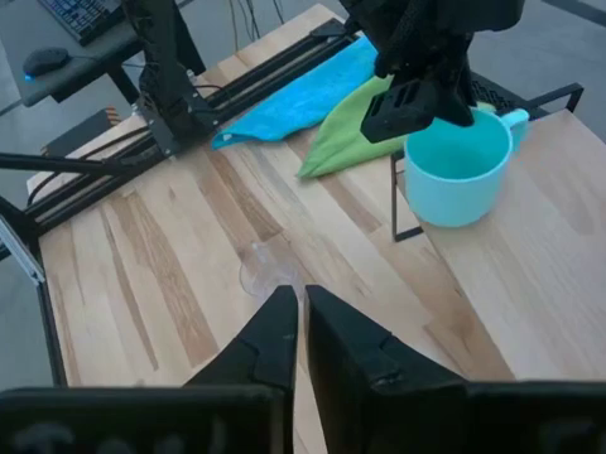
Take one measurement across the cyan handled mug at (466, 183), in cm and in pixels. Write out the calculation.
True size ≈ 9.3 cm
Edges: (466, 128), (466, 225)
Size in the image = 225 − 128 = 97 px
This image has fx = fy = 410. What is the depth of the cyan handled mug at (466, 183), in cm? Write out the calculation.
Distance from the camera = focal length × true size / size in the image = 410 × 9.3 / 97 = 39.3 cm
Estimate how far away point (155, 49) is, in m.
0.604
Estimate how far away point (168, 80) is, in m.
0.677
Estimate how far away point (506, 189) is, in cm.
41.5
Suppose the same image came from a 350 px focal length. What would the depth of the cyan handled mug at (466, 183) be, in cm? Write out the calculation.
Distance from the camera = focal length × true size / size in the image = 350 × 9.3 / 97 = 33.6 cm
